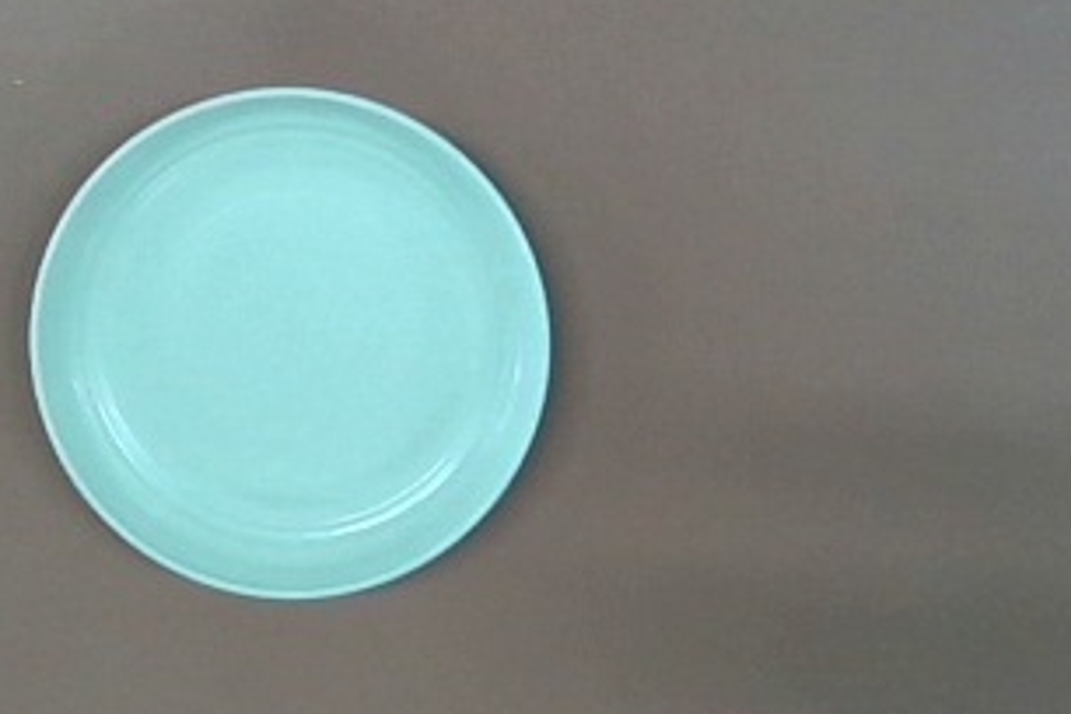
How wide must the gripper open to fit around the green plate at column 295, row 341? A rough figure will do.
20 centimetres.

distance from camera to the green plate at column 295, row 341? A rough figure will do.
54 centimetres.

